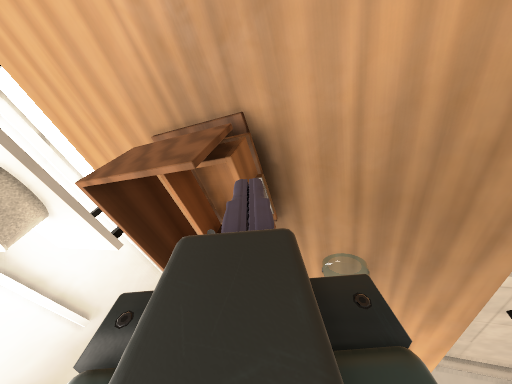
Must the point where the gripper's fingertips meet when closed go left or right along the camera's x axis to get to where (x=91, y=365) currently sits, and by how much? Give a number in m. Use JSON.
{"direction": "left", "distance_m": 0.033}

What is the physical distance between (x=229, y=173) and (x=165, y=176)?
9.7 centimetres

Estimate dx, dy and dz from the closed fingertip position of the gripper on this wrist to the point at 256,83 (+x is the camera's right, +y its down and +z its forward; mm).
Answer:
(7, -139, 81)

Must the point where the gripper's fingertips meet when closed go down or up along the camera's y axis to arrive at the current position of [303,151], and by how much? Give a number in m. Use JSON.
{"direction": "up", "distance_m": 0.058}

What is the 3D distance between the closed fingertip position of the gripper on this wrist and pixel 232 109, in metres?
0.16

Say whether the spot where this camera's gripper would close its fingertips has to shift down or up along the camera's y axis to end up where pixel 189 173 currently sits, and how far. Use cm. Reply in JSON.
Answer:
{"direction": "up", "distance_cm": 2.6}

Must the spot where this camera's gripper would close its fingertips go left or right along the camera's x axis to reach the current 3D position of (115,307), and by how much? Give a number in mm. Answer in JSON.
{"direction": "left", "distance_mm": 36}

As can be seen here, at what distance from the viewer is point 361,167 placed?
28.4 cm

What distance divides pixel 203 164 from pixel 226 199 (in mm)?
133

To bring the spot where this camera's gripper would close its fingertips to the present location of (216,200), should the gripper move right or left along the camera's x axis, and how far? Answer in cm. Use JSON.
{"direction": "left", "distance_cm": 7.0}

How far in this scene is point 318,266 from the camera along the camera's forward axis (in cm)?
46.4

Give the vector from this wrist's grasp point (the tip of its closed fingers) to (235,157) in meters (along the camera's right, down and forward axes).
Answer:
(-0.018, -0.036, 0.050)

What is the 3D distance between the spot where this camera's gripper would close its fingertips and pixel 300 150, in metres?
0.15

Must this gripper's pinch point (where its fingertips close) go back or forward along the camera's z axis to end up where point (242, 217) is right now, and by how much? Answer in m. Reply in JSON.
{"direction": "back", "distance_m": 0.056}

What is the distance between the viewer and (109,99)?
0.32 m

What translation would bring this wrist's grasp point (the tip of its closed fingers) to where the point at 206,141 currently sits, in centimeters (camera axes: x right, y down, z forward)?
(-4.6, -4.9, 3.2)

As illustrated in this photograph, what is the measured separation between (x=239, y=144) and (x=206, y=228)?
175 mm

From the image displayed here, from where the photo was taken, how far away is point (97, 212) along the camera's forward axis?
4.180 feet

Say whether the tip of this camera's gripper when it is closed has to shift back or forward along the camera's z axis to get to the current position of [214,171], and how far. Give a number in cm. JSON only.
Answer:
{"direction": "forward", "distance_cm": 15.2}

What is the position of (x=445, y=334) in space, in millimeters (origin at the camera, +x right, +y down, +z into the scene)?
(511, 384, 511)
